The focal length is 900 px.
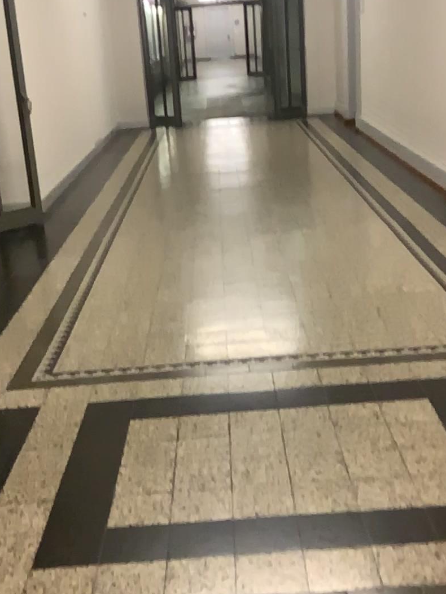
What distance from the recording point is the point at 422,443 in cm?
333

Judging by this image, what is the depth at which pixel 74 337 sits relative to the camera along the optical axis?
4.75 metres

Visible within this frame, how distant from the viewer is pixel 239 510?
116 inches

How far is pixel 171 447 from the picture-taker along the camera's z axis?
11.2 feet

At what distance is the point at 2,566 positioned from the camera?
272cm

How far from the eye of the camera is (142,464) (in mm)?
3301

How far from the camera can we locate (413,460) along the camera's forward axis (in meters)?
3.21

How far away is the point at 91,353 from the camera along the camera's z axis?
14.7 feet

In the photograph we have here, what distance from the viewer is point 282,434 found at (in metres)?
3.48
